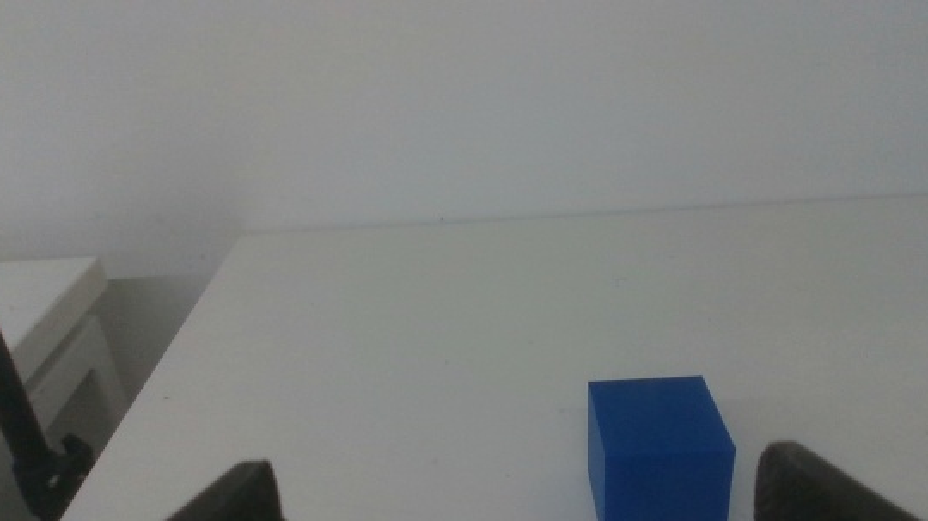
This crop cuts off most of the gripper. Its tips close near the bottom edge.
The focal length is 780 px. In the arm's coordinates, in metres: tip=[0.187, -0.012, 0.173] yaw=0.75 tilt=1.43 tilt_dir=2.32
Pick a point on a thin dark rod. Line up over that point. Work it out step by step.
Thin dark rod: at (0, 396)
Where the gripper would land: below the picture
Gap right in the picture ≈ -0.266 m
Gap up in the picture ≈ 0.247 m
Picture right, in the arm's axes = (cos(yaw), sin(yaw)) = (cos(0.75), sin(0.75)) = (0.732, 0.682)
Picture up, in the arm's axes = (-sin(yaw), cos(yaw)) = (-0.682, 0.732)
Move = gap right × picture right + gap up × picture up = -0.266 × (0.732, 0.682) + 0.247 × (-0.682, 0.732) = (-0.363, -0.001) m
New position = tip + move = (0.187, -0.012) + (-0.363, -0.001) = (-0.176, -0.013) m
Length of the move = √((-0.363)² + (-0.001)²) = 0.363 m
Lined up already (within 0.02 m)? 0.363 ≥ 0.02, so no
